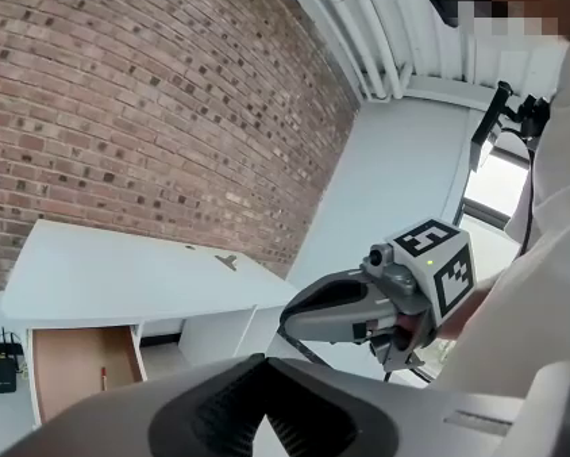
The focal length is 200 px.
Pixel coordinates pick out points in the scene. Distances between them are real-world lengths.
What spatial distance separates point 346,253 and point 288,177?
854 mm

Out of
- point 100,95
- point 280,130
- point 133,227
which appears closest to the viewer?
point 100,95

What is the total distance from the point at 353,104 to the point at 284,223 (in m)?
1.445

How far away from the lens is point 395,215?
1689 mm

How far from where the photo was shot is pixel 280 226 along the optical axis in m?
1.733

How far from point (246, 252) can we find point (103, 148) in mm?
1127

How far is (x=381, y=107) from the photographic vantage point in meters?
1.950

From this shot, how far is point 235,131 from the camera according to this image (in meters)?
1.134

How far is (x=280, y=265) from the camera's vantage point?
1944 mm

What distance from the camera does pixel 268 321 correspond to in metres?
1.149

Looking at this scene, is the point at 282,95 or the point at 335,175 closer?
the point at 282,95

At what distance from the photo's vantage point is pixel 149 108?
0.754 meters

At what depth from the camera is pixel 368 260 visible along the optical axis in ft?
0.762

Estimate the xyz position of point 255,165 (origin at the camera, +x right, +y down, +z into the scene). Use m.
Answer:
(-0.185, -0.416, 1.326)

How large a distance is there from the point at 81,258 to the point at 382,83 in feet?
7.848

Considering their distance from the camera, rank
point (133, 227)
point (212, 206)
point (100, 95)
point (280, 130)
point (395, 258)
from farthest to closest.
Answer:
point (280, 130)
point (212, 206)
point (133, 227)
point (100, 95)
point (395, 258)

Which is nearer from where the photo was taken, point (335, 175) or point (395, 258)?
point (395, 258)

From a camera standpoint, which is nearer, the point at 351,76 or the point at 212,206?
the point at 212,206

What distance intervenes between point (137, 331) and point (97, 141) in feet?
2.582

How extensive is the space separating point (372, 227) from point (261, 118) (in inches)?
49.46

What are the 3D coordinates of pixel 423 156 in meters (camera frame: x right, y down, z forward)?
(1.224, -0.663, 1.647)

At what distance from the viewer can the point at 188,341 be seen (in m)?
1.106

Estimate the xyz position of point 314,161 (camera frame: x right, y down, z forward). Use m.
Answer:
(0.256, -0.584, 1.776)
